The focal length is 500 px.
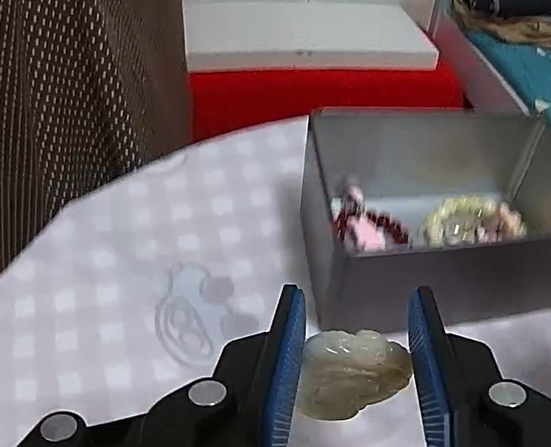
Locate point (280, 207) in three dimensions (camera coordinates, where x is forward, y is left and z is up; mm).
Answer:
(291, -3, 9)

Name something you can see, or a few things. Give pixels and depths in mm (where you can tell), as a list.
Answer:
- grey metal box [461,270]: 199 mm
- round table [99,270]: 255 mm
- pale jade pendant [352,375]: 119 mm
- pale yellow bead bracelet [473,222]
- red bead bracelet [395,231]

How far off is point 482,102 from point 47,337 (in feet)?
3.67

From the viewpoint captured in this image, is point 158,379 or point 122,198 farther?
point 122,198

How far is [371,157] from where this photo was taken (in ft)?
0.88

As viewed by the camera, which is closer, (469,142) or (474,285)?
(474,285)

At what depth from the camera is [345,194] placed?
287mm

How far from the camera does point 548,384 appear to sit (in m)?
0.21

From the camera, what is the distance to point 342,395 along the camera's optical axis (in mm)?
120

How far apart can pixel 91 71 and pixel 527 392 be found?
576 millimetres

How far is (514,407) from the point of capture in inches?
2.79

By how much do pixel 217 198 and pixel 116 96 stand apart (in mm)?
335

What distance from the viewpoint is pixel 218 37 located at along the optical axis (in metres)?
1.08

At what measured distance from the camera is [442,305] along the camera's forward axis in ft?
0.72

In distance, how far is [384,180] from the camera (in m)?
0.28

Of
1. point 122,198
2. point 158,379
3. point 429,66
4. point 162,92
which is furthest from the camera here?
point 429,66

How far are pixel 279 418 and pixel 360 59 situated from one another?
108.6cm

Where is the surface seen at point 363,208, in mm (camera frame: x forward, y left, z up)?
(283, -51, 9)
